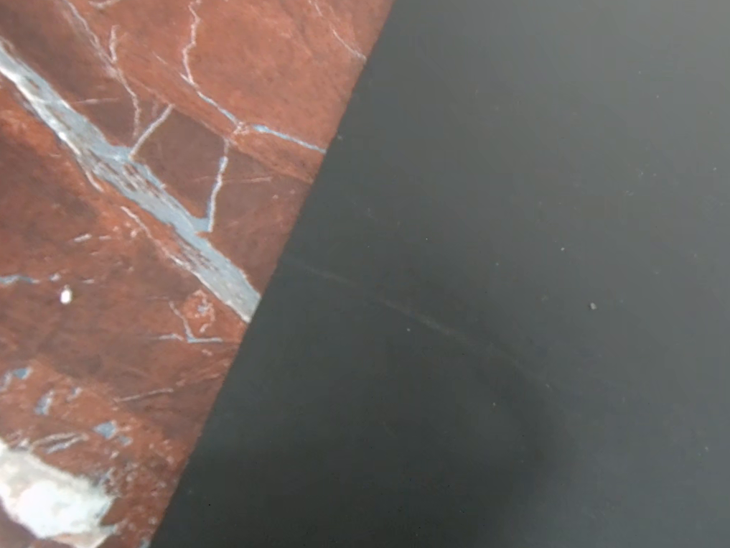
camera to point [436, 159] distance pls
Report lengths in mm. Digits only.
129
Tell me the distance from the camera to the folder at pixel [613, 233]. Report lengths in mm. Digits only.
134
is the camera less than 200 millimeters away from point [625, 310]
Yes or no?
yes
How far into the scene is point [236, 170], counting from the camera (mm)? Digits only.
121
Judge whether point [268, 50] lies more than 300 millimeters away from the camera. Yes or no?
no
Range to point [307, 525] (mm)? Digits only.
104
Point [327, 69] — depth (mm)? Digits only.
130
